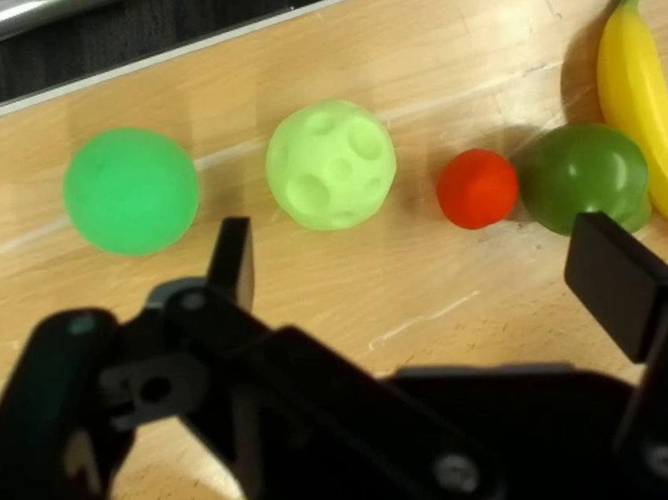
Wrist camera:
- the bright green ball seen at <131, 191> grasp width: 58 mm
